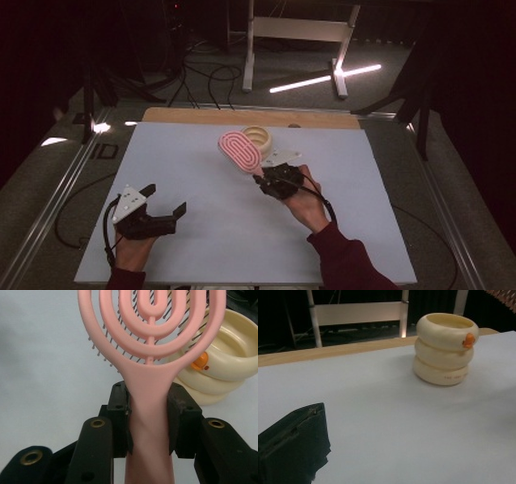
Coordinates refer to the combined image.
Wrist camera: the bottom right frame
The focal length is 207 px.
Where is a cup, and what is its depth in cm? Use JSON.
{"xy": [446, 349], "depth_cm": 31.6}
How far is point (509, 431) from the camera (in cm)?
28.8
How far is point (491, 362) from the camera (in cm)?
45.6
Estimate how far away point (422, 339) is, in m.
0.330
